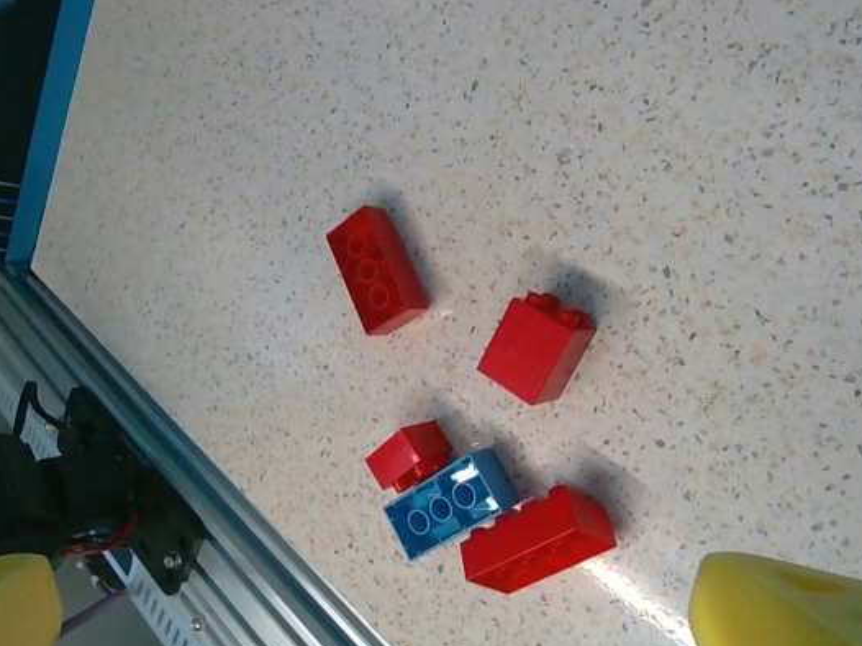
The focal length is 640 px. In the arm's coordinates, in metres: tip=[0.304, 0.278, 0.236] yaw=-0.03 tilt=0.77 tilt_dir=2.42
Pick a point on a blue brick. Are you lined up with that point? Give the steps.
Blue brick: pixel (471, 491)
Spot straight below the gripper: (687, 425)
Gap right in the image ≈ -0.095 m
Gap up in the image ≈ -0.036 m
Image right, in the arm's axes = (cos(yaw), sin(yaw)) = (cos(-0.03), sin(-0.03)) = (1.000, -0.030)
Image up, in the arm's axes = (-sin(yaw), cos(yaw)) = (0.030, 1.000)
Move = gap right × image right + gap up × image up = -0.095 × (1.000, -0.030) + (-0.036) × (0.030, 1.000) = (-0.096, -0.033) m
New position = tip + move = (0.304, 0.278) + (-0.096, -0.033) = (0.208, 0.245) m
Distance to move = √((-0.096)² + (-0.033)²) = 0.102 m
Lined up (within 0.02 m)? 0.102 ≥ 0.02, so no
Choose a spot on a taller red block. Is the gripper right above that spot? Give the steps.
Taller red block: pixel (551, 535)
Spot straight below the gripper: (687, 425)
Gap right in the image ≈ -0.048 m
Gap up in the image ≈ -0.047 m
Image right, in the arm's axes = (cos(yaw), sin(yaw)) = (cos(-0.03), sin(-0.03)) = (1.000, -0.030)
Image up, in the arm's axes = (-sin(yaw), cos(yaw)) = (0.030, 1.000)
Move = gap right × image right + gap up × image up = -0.048 × (1.000, -0.030) + (-0.047) × (0.030, 1.000) = (-0.049, -0.046) m
New position = tip + move = (0.304, 0.278) + (-0.049, -0.046) = (0.255, 0.232) m
Distance to move = √((-0.049)² + (-0.046)²) = 0.067 m
Lined up (within 0.02 m)? 0.067 ≥ 0.02, so no
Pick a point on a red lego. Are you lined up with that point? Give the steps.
Red lego: pixel (384, 286)
Spot straight below the gripper: (687, 425)
Gap right in the image ≈ -0.142 m
Gap up in the image ≈ 0.067 m
Image right, in the arm's axes = (cos(yaw), sin(yaw)) = (cos(-0.03), sin(-0.03)) = (1.000, -0.030)
Image up, in the arm's axes = (-sin(yaw), cos(yaw)) = (0.030, 1.000)
Move = gap right × image right + gap up × image up = -0.142 × (1.000, -0.030) + 0.067 × (0.030, 1.000) = (-0.140, 0.071) m
New position = tip + move = (0.304, 0.278) + (-0.140, 0.071) = (0.164, 0.349) m
Distance to move = √((-0.140)² + 0.071²) = 0.157 m
Lined up (within 0.02 m)? 0.157 ≥ 0.02, so no
